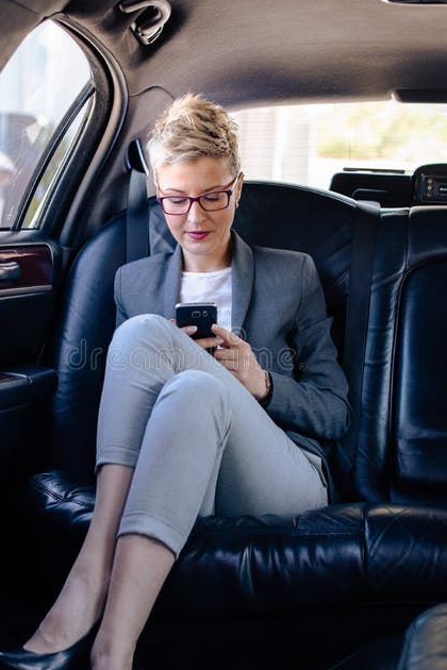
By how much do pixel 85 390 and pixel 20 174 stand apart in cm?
65

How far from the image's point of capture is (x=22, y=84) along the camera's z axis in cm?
225

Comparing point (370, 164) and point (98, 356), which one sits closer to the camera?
point (98, 356)

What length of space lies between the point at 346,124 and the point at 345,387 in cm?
126

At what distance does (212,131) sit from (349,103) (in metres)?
1.09

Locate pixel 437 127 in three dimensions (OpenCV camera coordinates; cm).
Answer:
(71, -69, 313)

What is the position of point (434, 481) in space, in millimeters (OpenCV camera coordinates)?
(521, 362, 2304)

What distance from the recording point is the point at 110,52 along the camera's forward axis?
2457 millimetres

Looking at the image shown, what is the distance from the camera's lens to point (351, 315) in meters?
2.42

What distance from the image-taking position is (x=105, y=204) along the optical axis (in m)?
2.75

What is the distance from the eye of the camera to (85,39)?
7.79 ft

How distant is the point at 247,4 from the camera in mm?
2447

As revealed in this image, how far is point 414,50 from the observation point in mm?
2744

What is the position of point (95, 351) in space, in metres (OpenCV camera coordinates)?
(-0.35, 0.04, 2.51)

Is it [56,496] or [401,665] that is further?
[56,496]

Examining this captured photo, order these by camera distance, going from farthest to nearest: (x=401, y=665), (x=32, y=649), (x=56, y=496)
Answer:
(x=56, y=496), (x=32, y=649), (x=401, y=665)

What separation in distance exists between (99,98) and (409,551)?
1539mm

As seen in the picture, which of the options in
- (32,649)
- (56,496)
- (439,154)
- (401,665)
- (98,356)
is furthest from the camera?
(439,154)

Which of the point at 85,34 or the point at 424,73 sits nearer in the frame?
the point at 85,34

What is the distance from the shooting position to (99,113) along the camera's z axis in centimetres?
265

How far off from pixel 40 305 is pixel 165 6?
842 millimetres

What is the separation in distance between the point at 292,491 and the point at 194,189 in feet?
2.42

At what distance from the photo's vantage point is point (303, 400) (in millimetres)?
2211
